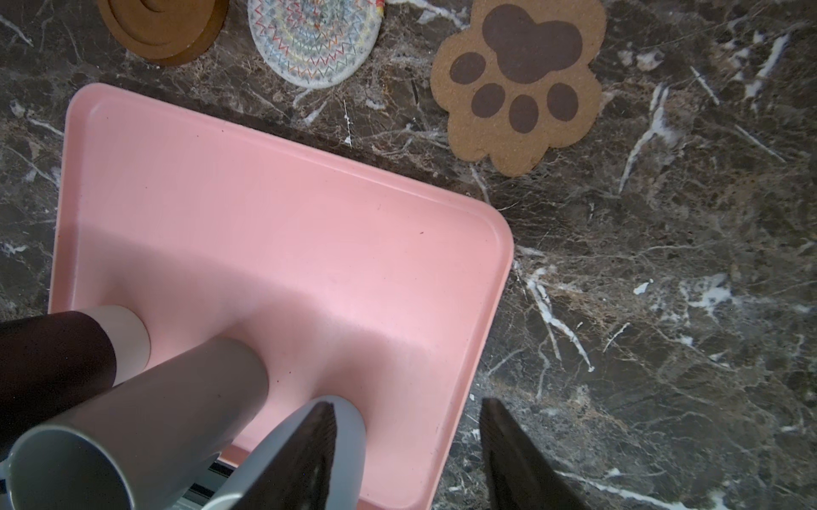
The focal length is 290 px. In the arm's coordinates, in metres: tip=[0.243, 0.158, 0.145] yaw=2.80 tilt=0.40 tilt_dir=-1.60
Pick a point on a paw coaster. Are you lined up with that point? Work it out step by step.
Paw coaster: at (521, 83)
Where the gripper would land: (430, 307)
Gap right in the image ≈ 0.061 m
Gap up in the image ≈ 0.153 m
Image right, in the arm's axes = (cos(yaw), sin(yaw)) = (cos(2.80), sin(2.80)) = (-0.942, 0.335)
Image up, in the arm's axes = (-sin(yaw), cos(yaw)) = (-0.335, -0.942)
Move = gap right × image right + gap up × image up = 0.061 × (-0.942, 0.335) + 0.153 × (-0.335, -0.942) = (-0.109, -0.124) m
New position = tip + move = (0.243, 0.158) + (-0.109, -0.124) = (0.134, 0.034) m
Length of the move = √((-0.109)² + (-0.124)²) = 0.165 m
Lined up (within 0.02 m)? 0.165 ≥ 0.02, so no
